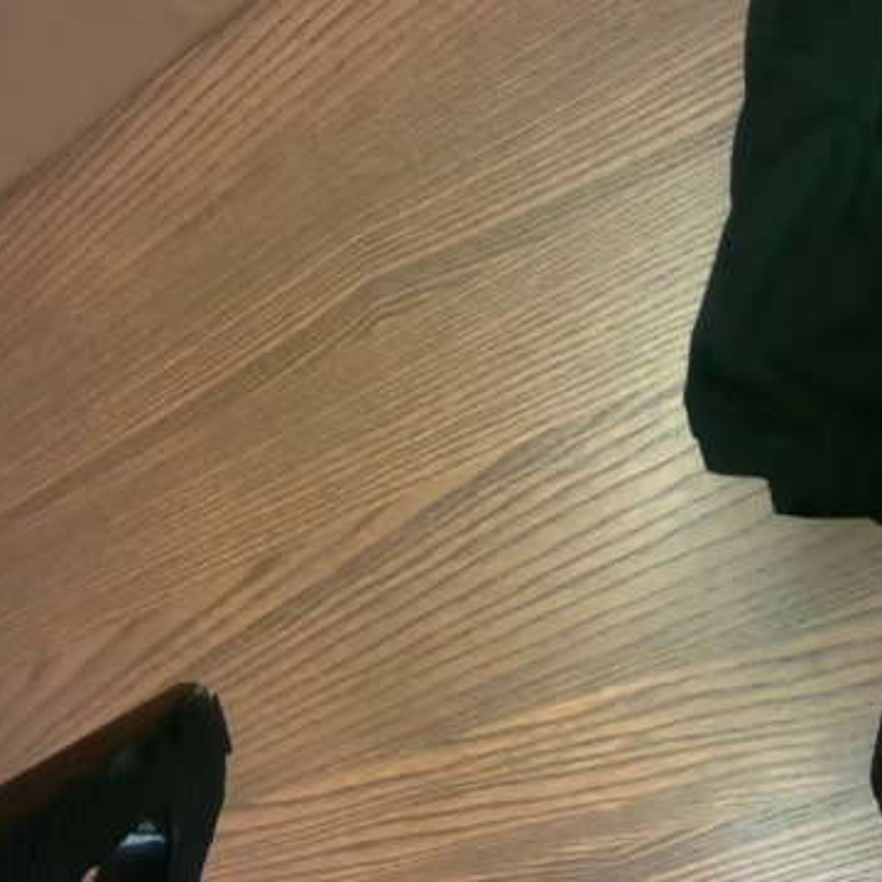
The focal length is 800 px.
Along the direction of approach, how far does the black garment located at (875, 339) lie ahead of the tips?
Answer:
Around 21.7 centimetres.
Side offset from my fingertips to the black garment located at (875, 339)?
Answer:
Right 12.2 centimetres.
